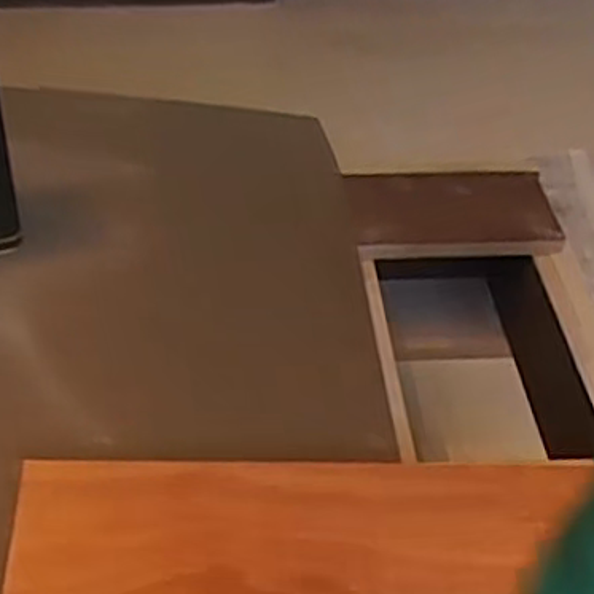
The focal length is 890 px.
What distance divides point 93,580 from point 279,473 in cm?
15.6

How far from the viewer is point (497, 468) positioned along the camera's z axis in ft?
2.21

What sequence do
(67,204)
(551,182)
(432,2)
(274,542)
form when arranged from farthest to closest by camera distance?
1. (432,2)
2. (551,182)
3. (67,204)
4. (274,542)

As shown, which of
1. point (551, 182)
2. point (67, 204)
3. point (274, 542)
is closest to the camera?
point (274, 542)

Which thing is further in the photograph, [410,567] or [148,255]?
[148,255]

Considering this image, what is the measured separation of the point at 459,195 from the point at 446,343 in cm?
16.1

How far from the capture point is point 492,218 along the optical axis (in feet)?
2.97

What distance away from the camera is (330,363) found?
909 millimetres

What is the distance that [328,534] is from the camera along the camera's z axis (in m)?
0.61

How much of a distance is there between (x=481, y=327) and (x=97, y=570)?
0.58 metres

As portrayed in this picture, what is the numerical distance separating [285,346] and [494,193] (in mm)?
266

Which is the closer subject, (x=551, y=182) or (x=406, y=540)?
(x=406, y=540)

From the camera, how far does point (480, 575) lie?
608mm

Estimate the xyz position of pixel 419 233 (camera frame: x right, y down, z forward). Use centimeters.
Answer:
(12.0, -6.1, 89.1)

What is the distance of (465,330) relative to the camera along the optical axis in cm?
101.0

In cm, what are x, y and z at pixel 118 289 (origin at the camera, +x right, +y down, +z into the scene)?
(-17.4, -0.8, 86.0)

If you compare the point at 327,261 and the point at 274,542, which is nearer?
the point at 274,542

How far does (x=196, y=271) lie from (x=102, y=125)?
0.30 metres

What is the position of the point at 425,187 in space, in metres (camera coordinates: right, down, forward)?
(0.134, -0.114, 0.957)

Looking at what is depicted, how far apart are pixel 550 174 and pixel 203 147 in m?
0.64

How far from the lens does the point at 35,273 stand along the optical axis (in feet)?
2.73

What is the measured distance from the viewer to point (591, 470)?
678 millimetres

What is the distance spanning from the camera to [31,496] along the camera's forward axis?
2.021 ft
